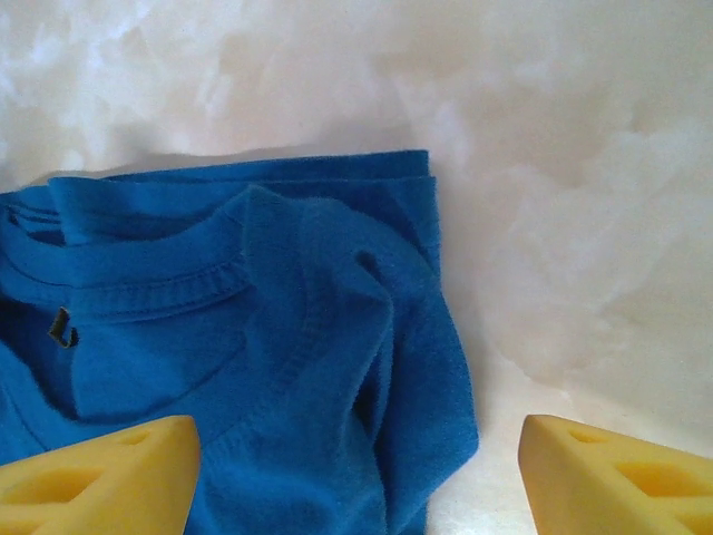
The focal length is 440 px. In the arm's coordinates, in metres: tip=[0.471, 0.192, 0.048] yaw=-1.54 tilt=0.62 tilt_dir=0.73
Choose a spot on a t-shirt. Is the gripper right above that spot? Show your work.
T-shirt: pixel (259, 300)
Going straight down, the gripper lands at: (396, 408)
Error right in the picture ≈ -0.040 m
Error up in the picture ≈ 0.027 m
Picture right, in the arm's axes = (cos(yaw), sin(yaw)) = (cos(-1.54), sin(-1.54)) = (0.031, -1.000)
Picture up, in the arm's axes = (-sin(yaw), cos(yaw)) = (1.000, 0.031)
Move = error right × picture right + error up × picture up = -0.040 × (0.031, -1.000) + 0.027 × (1.000, 0.031) = (0.026, 0.041) m
Goal = tip + move = (0.471, 0.192) + (0.026, 0.041) = (0.497, 0.233) m
Distance to move = √(0.026² + 0.041²) = 0.049 m
Lined up (within 0.02 m)? 0.049 ≥ 0.02, so no
